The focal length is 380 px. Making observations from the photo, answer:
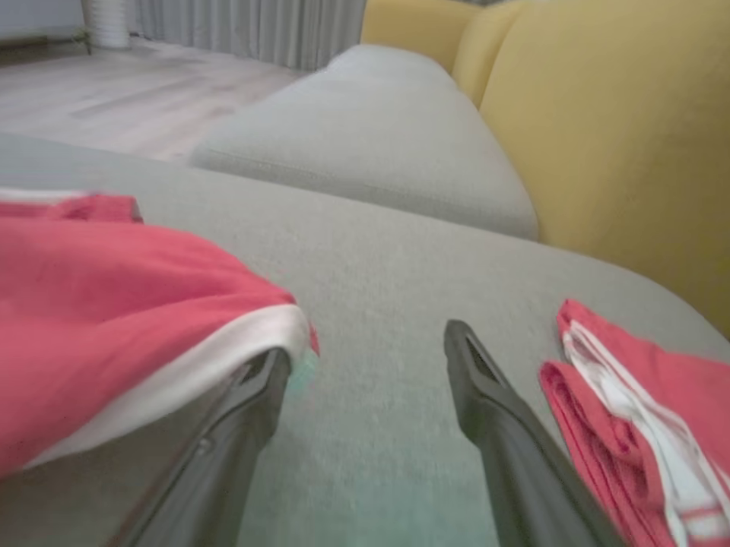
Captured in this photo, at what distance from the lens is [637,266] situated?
50.4 centimetres

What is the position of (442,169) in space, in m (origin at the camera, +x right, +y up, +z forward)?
(0.118, 0.159, 0.585)

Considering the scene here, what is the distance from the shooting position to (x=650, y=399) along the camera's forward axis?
19.2 cm

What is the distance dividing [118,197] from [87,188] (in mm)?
118

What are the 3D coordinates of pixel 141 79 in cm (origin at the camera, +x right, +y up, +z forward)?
(-126.6, 109.8, 216.3)

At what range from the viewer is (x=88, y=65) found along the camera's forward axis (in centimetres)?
221.4

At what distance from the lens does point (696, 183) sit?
1.447 feet

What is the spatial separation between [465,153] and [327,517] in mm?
636

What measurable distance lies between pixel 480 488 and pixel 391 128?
629 mm

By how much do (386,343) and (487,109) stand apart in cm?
128.6

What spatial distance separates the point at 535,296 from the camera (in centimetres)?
28.9

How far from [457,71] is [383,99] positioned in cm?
144.4

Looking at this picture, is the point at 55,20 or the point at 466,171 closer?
the point at 466,171

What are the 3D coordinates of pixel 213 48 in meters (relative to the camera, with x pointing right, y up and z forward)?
(-1.327, 1.970, 3.384)

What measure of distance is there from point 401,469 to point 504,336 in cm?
12.0

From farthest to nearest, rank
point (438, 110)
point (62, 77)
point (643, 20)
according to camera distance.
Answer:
point (62, 77) > point (438, 110) > point (643, 20)

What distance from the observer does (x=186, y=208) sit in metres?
0.29

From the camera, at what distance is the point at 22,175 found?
29.4 centimetres

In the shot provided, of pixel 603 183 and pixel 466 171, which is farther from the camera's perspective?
pixel 466 171

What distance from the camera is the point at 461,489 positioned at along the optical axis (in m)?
0.15

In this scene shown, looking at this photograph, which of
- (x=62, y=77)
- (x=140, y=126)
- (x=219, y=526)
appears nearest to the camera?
(x=219, y=526)

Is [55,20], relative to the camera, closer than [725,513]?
No

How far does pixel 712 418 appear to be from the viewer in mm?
180
